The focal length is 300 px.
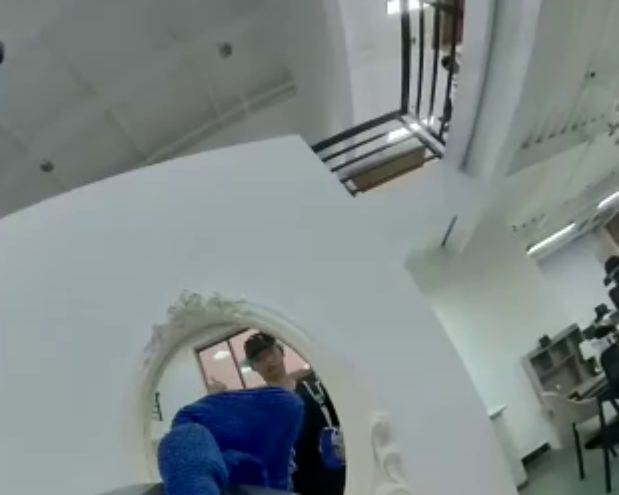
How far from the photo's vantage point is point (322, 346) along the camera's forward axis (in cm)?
61.6

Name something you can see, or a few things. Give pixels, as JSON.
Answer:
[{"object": "mirror", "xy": [236, 358]}]

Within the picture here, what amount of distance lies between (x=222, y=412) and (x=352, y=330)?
0.59m

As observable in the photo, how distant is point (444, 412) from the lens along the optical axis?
0.55 metres

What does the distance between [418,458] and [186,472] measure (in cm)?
58.6

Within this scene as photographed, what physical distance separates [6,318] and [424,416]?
1.47 metres

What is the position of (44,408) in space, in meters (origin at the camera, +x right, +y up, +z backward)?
(-0.774, -0.458, -0.577)

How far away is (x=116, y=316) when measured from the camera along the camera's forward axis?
2.412 feet

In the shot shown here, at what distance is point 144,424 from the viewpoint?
22.25 inches

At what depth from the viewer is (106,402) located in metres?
0.58

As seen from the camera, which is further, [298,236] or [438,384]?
[298,236]

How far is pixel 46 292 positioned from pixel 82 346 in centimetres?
35.8

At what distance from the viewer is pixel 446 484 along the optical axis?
18.46 inches

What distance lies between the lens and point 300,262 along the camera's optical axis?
2.529 feet

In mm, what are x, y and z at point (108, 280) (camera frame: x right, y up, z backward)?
(-625, -79, -814)

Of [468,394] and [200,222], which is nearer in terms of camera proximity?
[468,394]

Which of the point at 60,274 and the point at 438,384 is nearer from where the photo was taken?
the point at 438,384

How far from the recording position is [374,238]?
2.630ft
